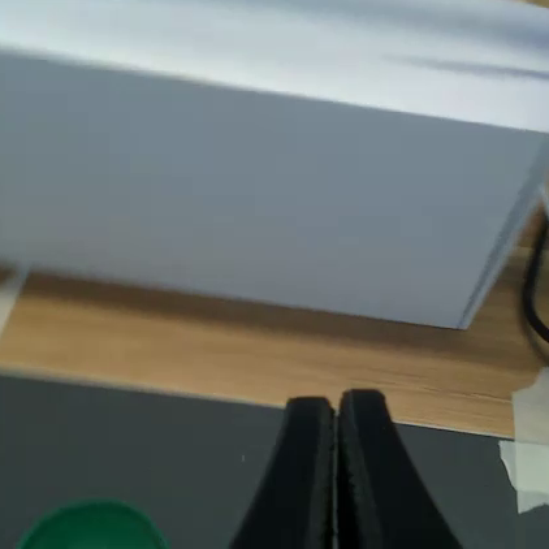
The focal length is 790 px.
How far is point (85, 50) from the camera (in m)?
0.356
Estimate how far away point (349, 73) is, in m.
0.363
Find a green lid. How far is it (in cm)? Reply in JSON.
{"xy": [90, 527], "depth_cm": 42.6}
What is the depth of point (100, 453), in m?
0.451
